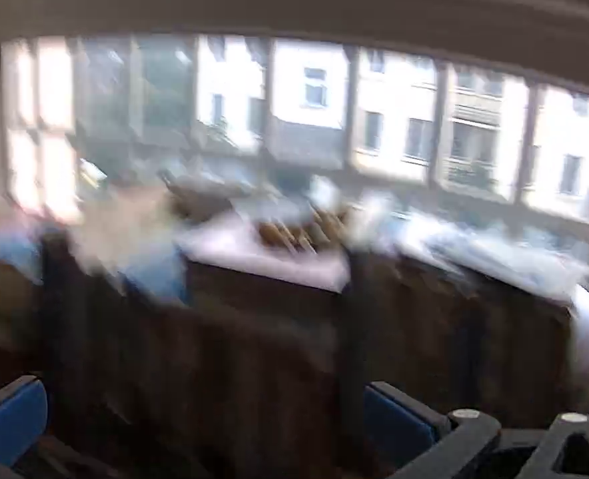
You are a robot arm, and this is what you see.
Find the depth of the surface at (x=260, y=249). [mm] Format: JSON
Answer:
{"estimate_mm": 496}
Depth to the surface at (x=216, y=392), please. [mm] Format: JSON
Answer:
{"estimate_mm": 524}
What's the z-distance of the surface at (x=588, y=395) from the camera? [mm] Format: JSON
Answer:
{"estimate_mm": 379}
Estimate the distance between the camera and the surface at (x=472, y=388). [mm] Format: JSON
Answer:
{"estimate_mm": 452}
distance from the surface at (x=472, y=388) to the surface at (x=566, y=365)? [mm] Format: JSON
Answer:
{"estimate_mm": 97}
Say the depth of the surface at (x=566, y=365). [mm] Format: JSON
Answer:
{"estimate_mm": 411}
